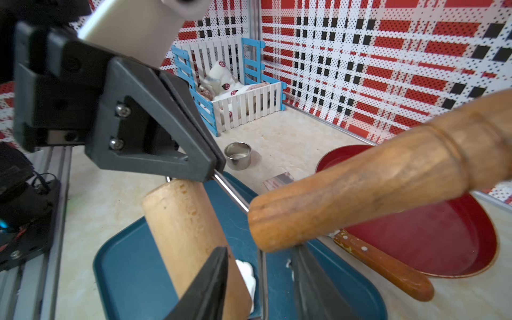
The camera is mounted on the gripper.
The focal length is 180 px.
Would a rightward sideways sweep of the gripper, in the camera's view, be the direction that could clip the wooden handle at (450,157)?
yes

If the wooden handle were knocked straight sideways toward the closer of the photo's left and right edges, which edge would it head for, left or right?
right

